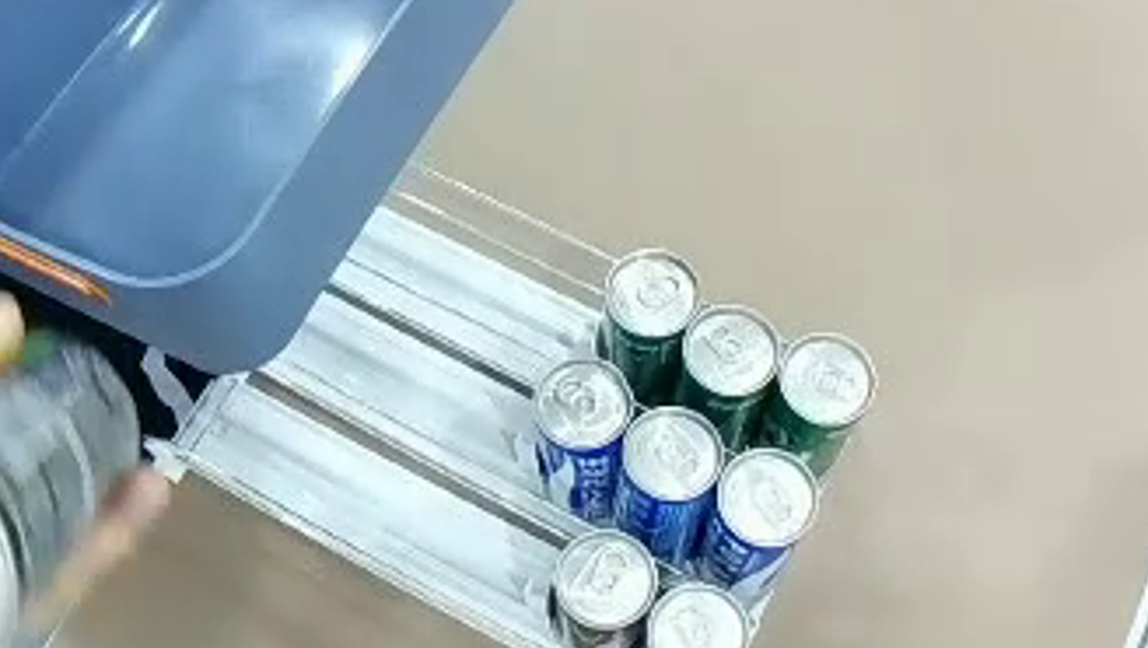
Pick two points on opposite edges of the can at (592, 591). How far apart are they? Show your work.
Physical size ≈ 4.8 cm
Opposite edges: (556, 580), (646, 608)
Apparent size = √((646 - 556)² + (608 - 580)²) = 94 px
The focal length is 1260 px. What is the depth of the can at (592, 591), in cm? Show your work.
Distance from the camera = focal length · physical size / apparent size = 1260 · 4.8 / 94 = 64.3 cm
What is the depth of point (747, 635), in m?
0.608
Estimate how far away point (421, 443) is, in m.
0.781
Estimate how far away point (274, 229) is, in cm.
45.4
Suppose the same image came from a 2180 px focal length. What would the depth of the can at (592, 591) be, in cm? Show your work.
Distance from the camera = focal length · physical size / apparent size = 2180 · 4.8 / 94 = 111.3 cm
